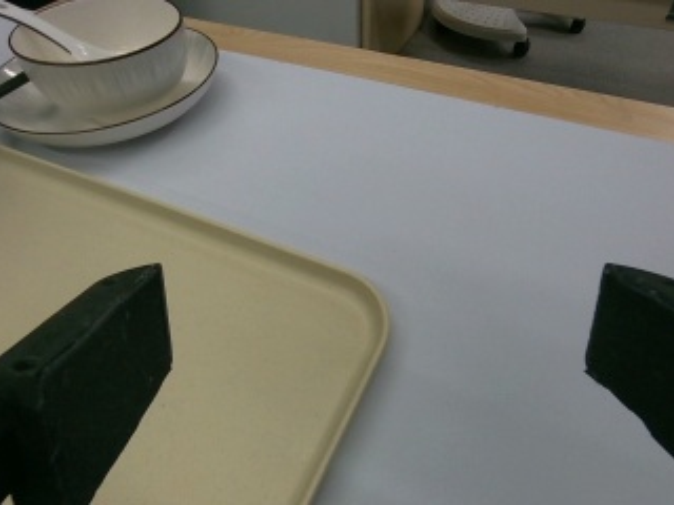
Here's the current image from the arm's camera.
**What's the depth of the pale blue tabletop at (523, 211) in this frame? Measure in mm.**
284 millimetres

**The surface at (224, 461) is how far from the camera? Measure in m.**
0.190 metres

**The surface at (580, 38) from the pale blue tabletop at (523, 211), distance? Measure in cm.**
181.3 centimetres

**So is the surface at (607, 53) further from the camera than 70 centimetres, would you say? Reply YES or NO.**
YES

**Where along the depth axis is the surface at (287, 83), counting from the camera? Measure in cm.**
39.6 centimetres

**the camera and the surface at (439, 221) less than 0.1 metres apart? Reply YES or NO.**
NO

